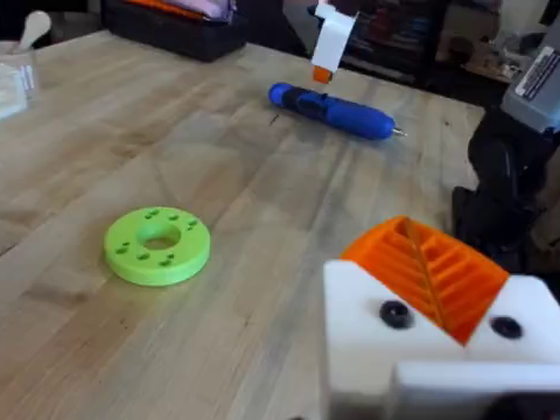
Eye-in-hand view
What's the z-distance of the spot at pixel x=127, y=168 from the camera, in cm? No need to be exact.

~50 centimeters

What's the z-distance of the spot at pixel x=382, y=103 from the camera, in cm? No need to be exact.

~80 centimeters

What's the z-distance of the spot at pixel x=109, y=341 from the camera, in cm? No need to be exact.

~32 centimeters

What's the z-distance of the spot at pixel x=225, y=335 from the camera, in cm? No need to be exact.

~33 centimeters

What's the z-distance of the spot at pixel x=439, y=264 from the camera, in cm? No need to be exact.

~14 centimeters

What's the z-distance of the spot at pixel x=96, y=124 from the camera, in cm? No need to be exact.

~57 centimeters

